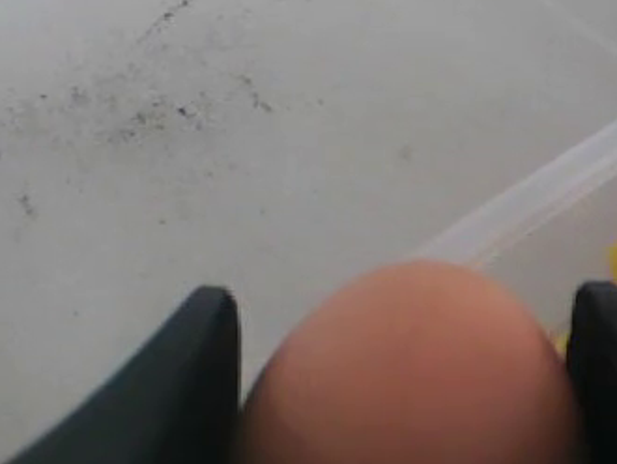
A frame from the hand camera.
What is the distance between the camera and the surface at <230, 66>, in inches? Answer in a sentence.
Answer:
Measured from the camera, the surface at <230, 66> is 10.9 inches away.
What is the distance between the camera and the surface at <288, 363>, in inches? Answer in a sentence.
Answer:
Measured from the camera, the surface at <288, 363> is 4.3 inches away.
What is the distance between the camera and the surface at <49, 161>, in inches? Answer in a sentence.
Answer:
Measured from the camera, the surface at <49, 161> is 10.2 inches away.
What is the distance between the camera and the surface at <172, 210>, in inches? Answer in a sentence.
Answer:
Measured from the camera, the surface at <172, 210> is 9.5 inches away.
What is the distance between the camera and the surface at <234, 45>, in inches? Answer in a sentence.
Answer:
Measured from the camera, the surface at <234, 45> is 11.1 inches away.
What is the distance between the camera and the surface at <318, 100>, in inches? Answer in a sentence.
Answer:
Measured from the camera, the surface at <318, 100> is 10.3 inches away.
